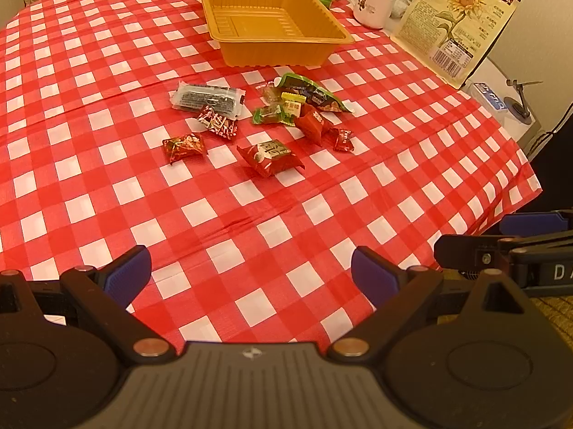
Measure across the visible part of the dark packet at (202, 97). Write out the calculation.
Real span: about 9.3 cm
Endpoints: (172, 92), (243, 105)
Span in pixels = sqrt((243 - 172)^2 + (105 - 92)^2) = 72 px
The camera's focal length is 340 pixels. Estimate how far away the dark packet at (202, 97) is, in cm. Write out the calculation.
Depth = focal length * real span / span in pixels = 340 * 9.3 / 72 = 43.9 cm
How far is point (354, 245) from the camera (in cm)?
34.1
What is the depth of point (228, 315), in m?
0.278
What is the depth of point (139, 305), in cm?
26.8
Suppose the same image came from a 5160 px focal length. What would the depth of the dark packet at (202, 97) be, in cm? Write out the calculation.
Depth = focal length * real span / span in pixels = 5160 * 9.3 / 72 = 666.5 cm
